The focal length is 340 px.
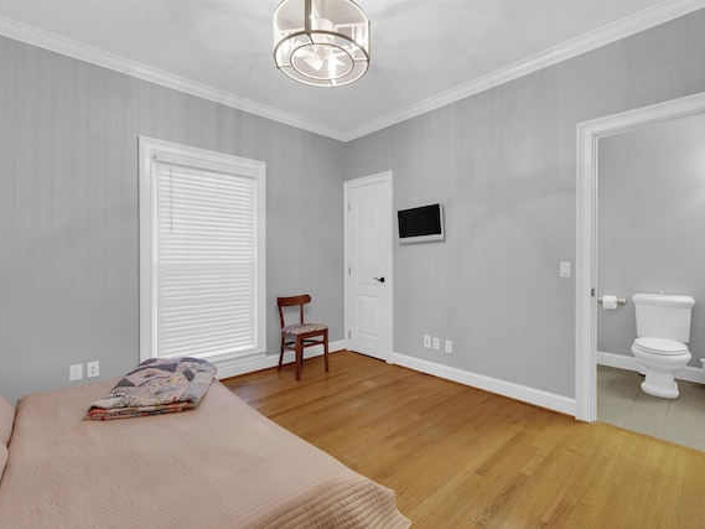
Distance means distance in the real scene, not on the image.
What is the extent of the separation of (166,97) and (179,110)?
0.14 m

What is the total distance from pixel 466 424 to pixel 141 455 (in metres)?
2.09

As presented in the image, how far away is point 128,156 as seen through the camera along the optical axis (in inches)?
119

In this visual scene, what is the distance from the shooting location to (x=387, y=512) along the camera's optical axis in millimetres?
1151

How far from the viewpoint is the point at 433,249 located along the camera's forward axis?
356 cm

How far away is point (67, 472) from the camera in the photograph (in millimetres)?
1166

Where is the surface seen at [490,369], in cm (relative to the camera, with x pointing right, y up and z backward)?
(127, -97, -309)

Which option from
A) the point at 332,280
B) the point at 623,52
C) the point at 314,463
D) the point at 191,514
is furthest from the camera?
the point at 332,280

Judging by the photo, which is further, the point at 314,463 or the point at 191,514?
the point at 314,463

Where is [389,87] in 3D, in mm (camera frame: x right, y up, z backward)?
(365, 1706, -3279)

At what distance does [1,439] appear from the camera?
1.41 metres

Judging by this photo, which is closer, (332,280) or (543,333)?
(543,333)

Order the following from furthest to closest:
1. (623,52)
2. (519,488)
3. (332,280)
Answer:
(332,280), (623,52), (519,488)

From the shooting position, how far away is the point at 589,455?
206cm

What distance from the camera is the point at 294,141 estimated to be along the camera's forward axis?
13.4 ft

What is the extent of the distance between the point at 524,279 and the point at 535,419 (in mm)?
1099

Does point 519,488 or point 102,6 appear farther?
point 102,6

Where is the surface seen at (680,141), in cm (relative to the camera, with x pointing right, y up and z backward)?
(332, 124, -330)

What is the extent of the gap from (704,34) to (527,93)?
1068 mm

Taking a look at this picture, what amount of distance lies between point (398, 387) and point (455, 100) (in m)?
2.84

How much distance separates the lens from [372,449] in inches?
87.1

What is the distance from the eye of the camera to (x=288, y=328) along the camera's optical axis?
371cm

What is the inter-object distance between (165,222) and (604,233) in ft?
15.3
